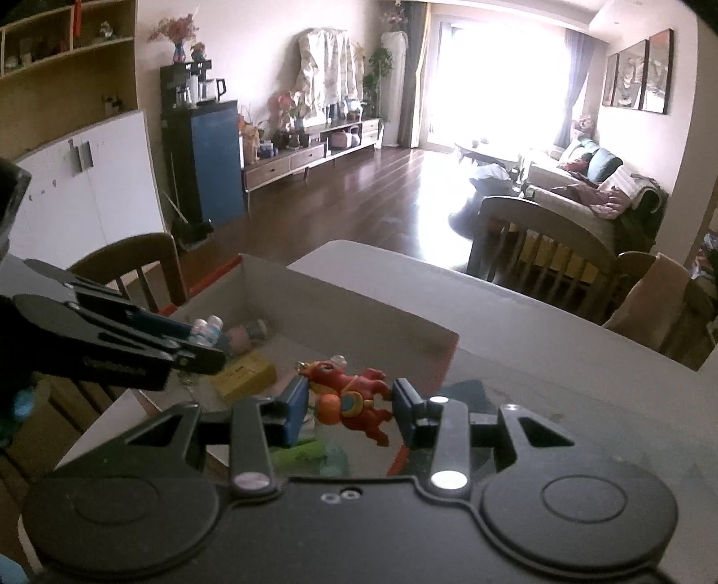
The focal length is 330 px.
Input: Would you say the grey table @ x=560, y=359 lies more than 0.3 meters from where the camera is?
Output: yes
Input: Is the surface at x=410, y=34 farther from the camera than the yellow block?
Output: yes
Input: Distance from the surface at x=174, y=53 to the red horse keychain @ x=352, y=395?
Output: Just about 2.60 meters.
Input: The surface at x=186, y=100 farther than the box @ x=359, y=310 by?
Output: Close to 1.39 meters.
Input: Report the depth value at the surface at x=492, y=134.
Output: I'd estimate 3.82 meters.
